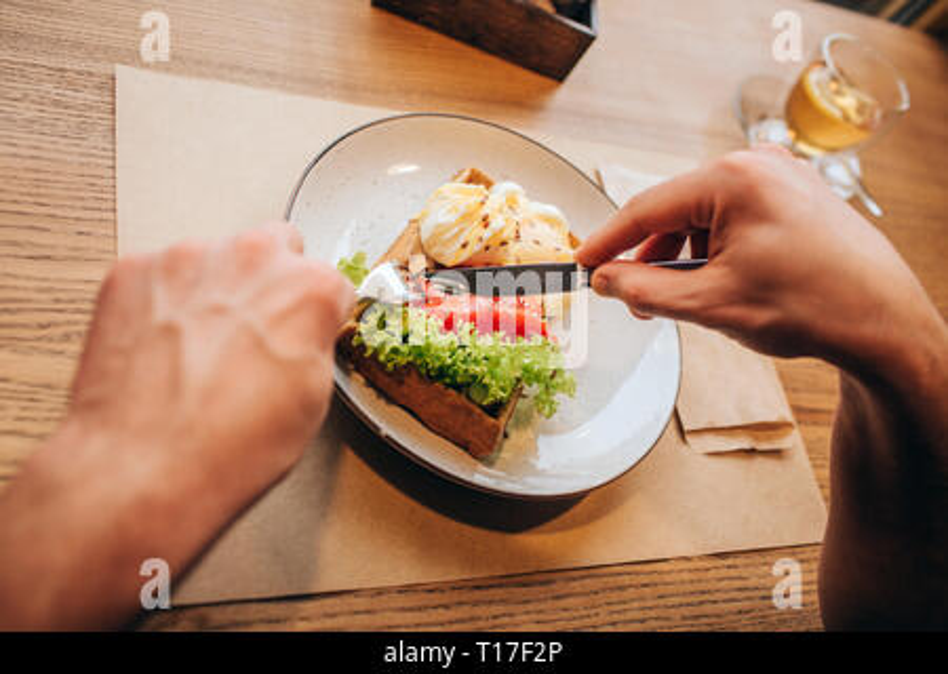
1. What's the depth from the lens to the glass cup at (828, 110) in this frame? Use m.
about 0.544 meters
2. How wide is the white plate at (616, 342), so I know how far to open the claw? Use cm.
about 26.3 centimeters
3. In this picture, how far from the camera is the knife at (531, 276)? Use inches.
about 14.5 inches
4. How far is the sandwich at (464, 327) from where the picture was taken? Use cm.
about 36.5 centimeters
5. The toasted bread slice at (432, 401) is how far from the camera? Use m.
about 0.350 meters
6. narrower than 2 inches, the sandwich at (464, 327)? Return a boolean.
false
